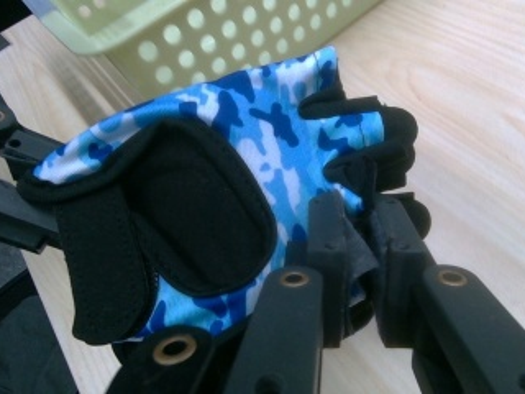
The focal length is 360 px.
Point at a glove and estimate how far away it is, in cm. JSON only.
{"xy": [179, 187], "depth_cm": 8.8}
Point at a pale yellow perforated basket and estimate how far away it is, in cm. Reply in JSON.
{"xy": [174, 43], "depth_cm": 18.3}
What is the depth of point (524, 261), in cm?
16.1
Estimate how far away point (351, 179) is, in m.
0.093
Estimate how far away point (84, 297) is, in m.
0.099
